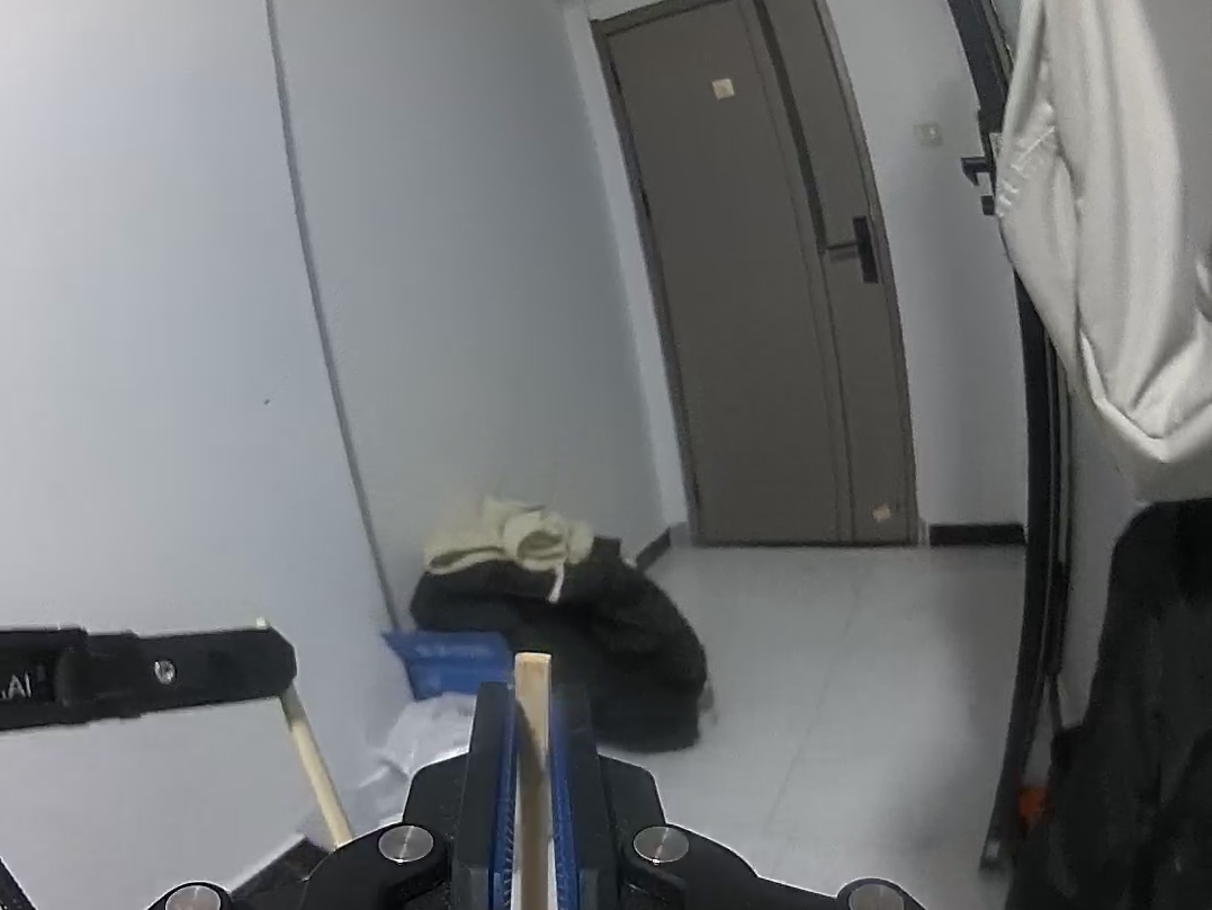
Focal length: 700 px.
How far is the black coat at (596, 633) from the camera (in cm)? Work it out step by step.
True size ≈ 50.8 cm
Edges: (483, 563), (699, 697)
Apparent size = √((699 - 483)² + (697 - 563)²) = 254 px
Distance = focal length × true size / apparent size = 700 × 50.8 / 254 = 140.0 cm
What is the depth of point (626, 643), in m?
1.287
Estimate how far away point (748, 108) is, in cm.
193.1
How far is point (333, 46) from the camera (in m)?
1.213
